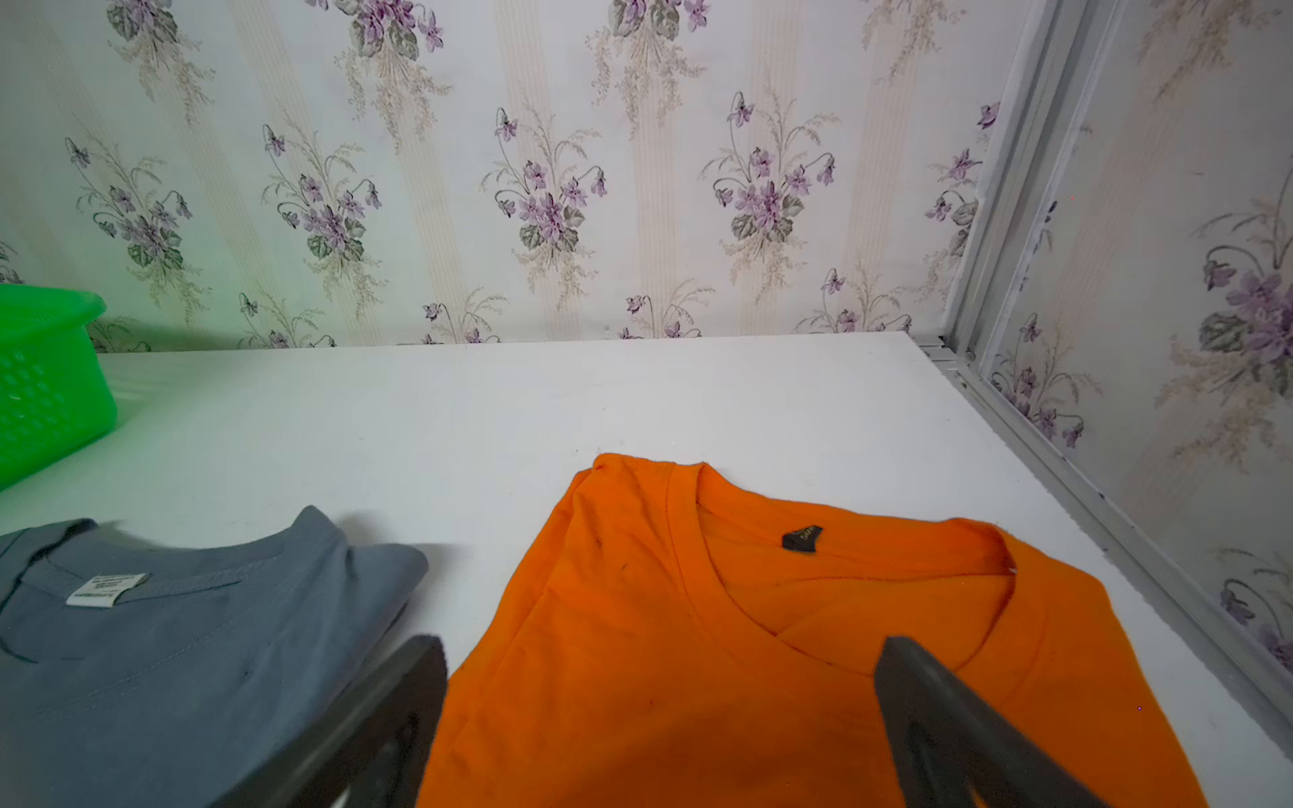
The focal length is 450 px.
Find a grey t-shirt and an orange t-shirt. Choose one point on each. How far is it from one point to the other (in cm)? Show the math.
Grey t-shirt: at (155, 694), depth ≈ 20.4 cm
Orange t-shirt: at (667, 671), depth ≈ 19.4 cm
Offset across the image ≈ 23.1 cm
Depth offset = 20.4 − 19.4 = 1.0 cm
Distance = √(offset across the image² + depth offset²) = √(23.1² + 1.0²) = 23.1 cm
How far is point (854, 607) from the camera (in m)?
0.207
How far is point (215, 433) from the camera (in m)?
0.378
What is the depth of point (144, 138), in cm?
44.4
